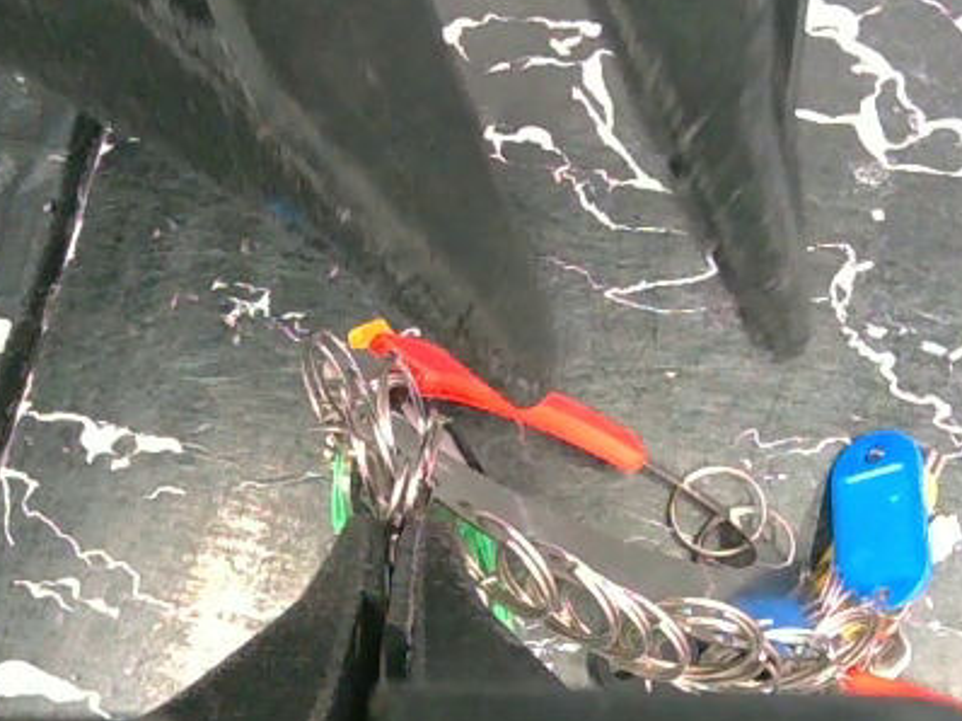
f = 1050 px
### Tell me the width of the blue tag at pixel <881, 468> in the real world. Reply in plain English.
2.1 cm, roughly.

